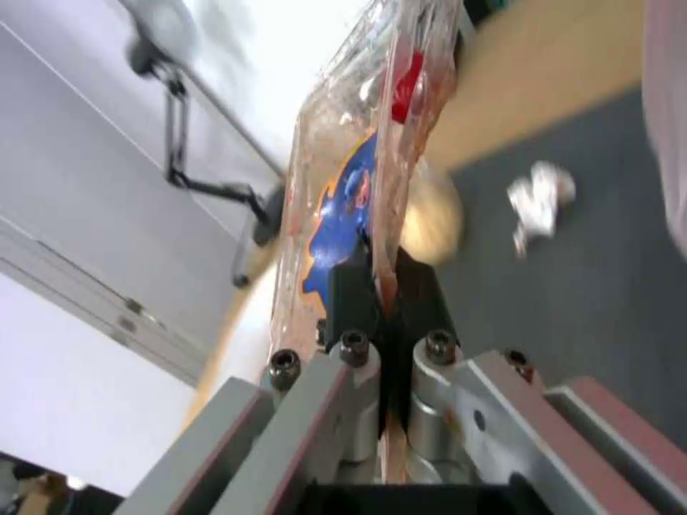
In this image, the depth of the spot at pixel (89, 272) is roughly 107.6 centimeters.
The spot at pixel (600, 137) sits 36.6 centimeters from the camera.
The camera sees the spot at pixel (589, 274) at a depth of 31.4 centimeters.
